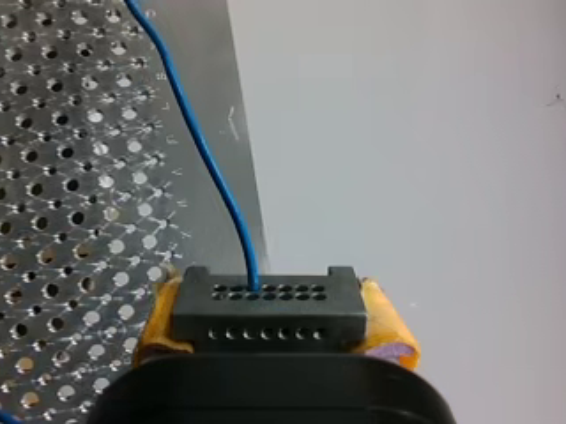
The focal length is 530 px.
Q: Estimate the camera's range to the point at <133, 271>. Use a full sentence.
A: The point at <133, 271> has a depth from the camera of 317 millimetres.
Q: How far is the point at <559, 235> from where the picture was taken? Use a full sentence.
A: The estimated depth of the point at <559, 235> from the camera is 419 millimetres.
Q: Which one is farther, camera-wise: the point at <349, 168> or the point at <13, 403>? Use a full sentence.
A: Of the point at <349, 168> and the point at <13, 403>, the camera is farther from the point at <349, 168>.
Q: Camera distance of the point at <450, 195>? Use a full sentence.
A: Along the camera's viewing axis, the point at <450, 195> is 394 millimetres out.
